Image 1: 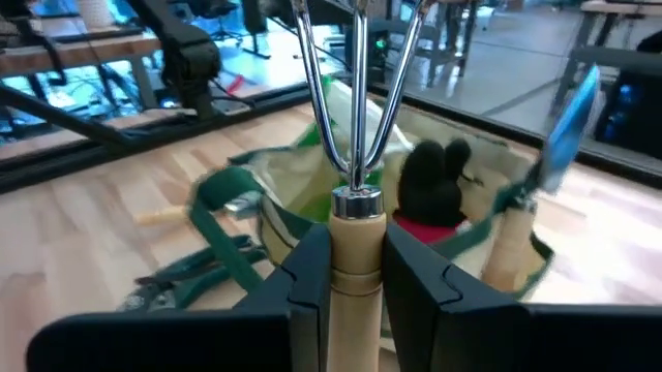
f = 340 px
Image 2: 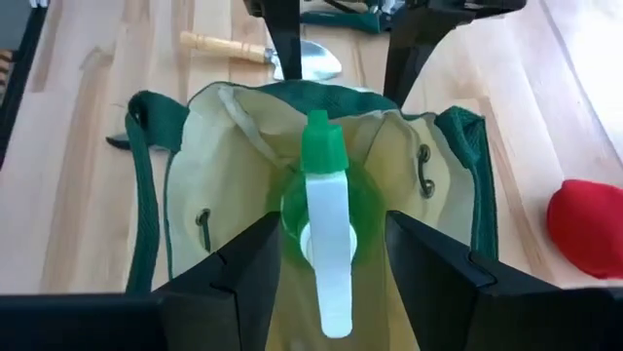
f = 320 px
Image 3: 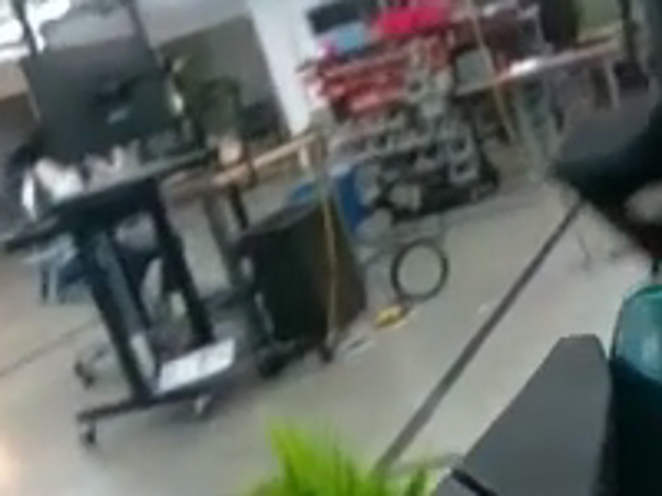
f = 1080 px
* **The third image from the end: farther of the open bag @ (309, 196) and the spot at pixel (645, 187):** the spot at pixel (645, 187)
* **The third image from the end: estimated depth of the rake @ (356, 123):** 9.8 centimetres
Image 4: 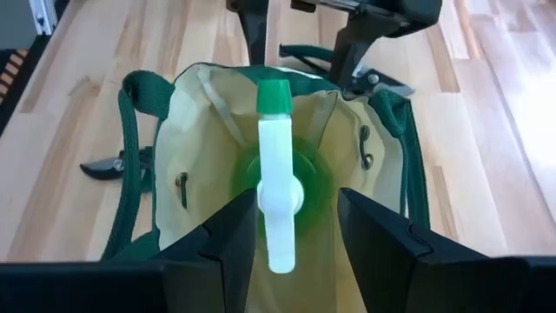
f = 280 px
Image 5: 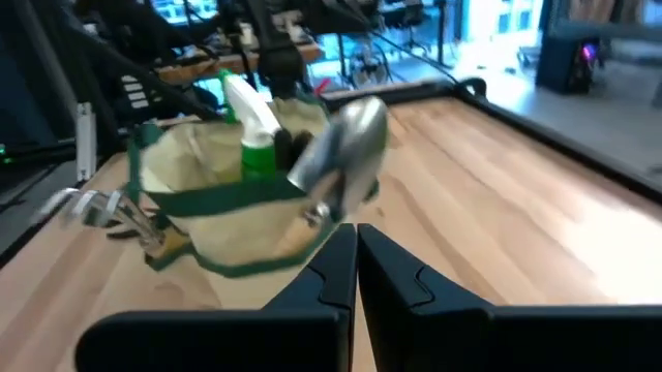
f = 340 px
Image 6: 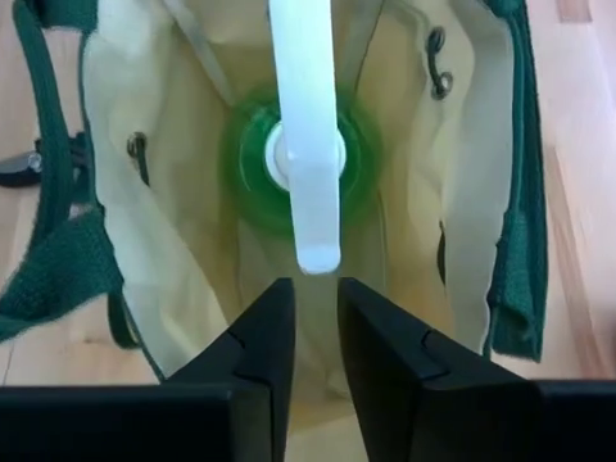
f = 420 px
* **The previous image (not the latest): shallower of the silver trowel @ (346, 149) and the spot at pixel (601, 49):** the silver trowel @ (346, 149)
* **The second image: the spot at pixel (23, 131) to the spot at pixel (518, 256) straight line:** 49.5 centimetres
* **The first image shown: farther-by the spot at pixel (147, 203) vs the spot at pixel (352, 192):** 32.8 centimetres
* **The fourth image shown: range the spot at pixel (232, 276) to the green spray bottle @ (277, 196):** 6.5 centimetres
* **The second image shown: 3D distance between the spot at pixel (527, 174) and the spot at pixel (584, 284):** 9.8 centimetres
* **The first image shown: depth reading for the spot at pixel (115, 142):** 50.7 centimetres
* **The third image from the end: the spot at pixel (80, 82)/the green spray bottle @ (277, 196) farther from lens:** the spot at pixel (80, 82)
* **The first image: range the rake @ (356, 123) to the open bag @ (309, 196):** 17.9 centimetres
